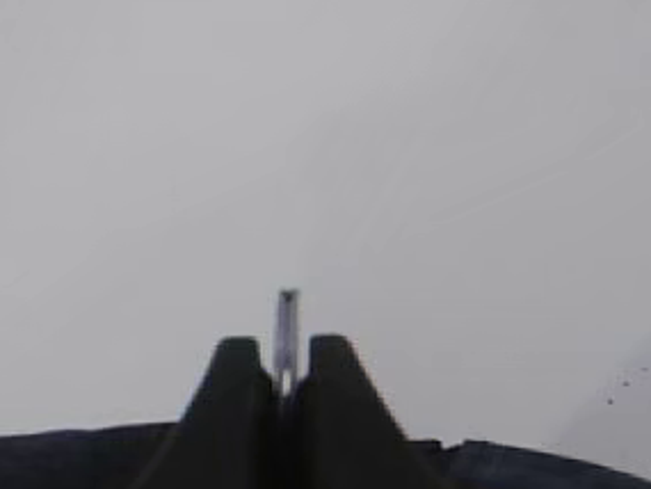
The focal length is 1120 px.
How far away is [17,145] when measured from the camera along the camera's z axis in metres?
0.471

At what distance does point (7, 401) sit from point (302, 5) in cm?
21.4

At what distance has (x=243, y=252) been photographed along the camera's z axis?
1.350ft

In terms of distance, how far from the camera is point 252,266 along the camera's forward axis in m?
0.406

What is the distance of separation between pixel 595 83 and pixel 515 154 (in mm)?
44

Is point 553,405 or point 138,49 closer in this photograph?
point 553,405

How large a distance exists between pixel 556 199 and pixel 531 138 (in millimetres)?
31

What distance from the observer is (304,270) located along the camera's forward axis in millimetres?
401

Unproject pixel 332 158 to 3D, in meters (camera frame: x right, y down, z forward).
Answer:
(0.003, -0.033, 0.431)

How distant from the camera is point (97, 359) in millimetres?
394

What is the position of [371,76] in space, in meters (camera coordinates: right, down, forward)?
(0.019, -0.068, 0.454)

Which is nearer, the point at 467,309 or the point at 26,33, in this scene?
the point at 467,309

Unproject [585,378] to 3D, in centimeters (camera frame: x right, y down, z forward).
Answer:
(8.1, 4.1, 35.4)

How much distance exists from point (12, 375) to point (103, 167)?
9.8cm

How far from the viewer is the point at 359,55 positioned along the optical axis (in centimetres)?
46.3

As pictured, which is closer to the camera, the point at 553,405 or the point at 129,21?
the point at 553,405

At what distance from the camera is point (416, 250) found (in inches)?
15.63

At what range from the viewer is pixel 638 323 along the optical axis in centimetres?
36.2

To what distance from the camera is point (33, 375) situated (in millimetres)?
395

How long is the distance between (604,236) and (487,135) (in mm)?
63
